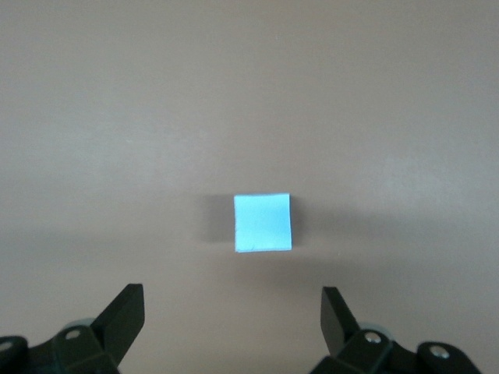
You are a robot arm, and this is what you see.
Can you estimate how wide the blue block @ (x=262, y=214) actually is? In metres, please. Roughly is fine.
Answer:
0.06
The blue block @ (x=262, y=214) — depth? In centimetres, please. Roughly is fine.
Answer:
31
